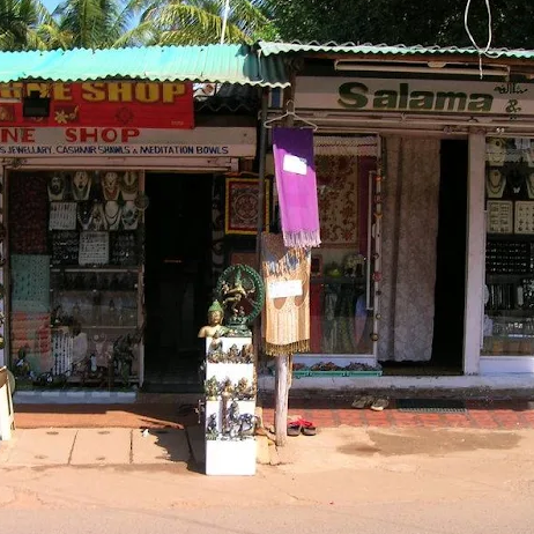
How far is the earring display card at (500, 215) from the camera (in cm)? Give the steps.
Edge pixels: (500, 200), (500, 234)
Actual span ≈ 37.3 cm
Span in pixels = 234 − 200 = 34 px
Focal length ≈ 810 px
Depth = focal length × actual span / span in pixels = 810 × 37.3 / 34 = 888.6 cm
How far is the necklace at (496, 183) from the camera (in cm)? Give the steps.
Edge pixels: (497, 168), (495, 198)
Actual span ≈ 33.6 cm
Span in pixels = √((497 − 495)² + (198 − 168)²) = 30 px
Depth = focal length × actual span / span in pixels = 810 × 33.6 / 30 = 907.2 cm
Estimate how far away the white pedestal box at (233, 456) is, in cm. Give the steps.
Edge pixels: (204, 456), (256, 456)
Actual span ≈ 40.0 cm
Span in pixels = 256 − 204 = 52 px
Depth = focal length × actual span / span in pixels = 810 × 40.0 / 52 = 623.1 cm
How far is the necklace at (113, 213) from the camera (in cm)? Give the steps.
Edge pixels: (112, 200), (112, 230)
Actual span ≈ 32.4 cm
Span in pixels = 230 − 200 = 30 px
Depth = focal length × actual span / span in pixels = 810 × 32.4 / 30 = 874.8 cm
